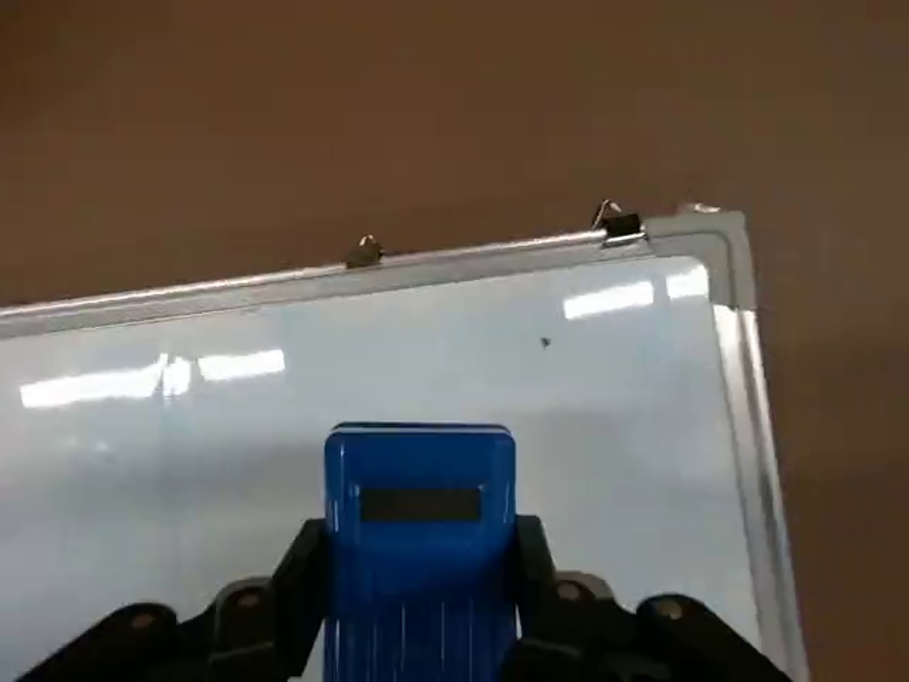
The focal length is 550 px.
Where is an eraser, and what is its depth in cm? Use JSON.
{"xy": [419, 512], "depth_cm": 13.9}
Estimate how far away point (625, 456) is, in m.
0.249
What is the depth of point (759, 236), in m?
0.257
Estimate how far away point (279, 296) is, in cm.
26.2
